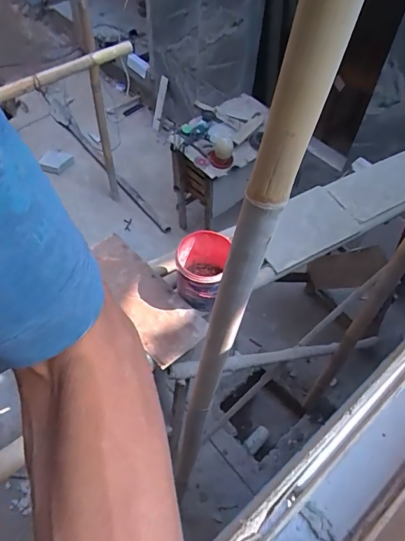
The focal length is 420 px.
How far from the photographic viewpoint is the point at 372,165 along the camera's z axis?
1839 mm

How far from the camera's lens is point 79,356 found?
192mm

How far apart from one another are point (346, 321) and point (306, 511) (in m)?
1.870

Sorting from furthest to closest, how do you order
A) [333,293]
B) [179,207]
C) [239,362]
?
[179,207], [333,293], [239,362]

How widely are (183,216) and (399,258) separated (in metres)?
1.595

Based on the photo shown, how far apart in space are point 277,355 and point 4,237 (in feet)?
5.102

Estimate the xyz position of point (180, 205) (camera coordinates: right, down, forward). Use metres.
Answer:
(-0.151, -0.449, 2.857)

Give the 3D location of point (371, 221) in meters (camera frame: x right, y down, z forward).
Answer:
(0.630, -0.182, 1.548)

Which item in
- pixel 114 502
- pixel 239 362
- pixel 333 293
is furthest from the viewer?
pixel 333 293

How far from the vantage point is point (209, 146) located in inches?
93.81

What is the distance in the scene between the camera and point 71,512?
179 mm

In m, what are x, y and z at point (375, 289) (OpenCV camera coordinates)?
(0.778, 0.085, 1.869)

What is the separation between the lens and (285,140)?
492 millimetres

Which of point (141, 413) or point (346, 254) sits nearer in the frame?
point (141, 413)

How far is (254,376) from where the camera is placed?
7.951 ft

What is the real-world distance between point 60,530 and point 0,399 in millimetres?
2385

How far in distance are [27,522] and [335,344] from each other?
1.727 meters

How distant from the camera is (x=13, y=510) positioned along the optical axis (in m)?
2.003

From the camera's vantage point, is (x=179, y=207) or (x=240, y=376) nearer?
(x=240, y=376)

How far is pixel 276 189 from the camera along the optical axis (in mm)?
541

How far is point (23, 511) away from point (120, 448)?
2295 mm

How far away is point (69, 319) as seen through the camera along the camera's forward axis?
0.184 metres

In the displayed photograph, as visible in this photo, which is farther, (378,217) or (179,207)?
(179,207)
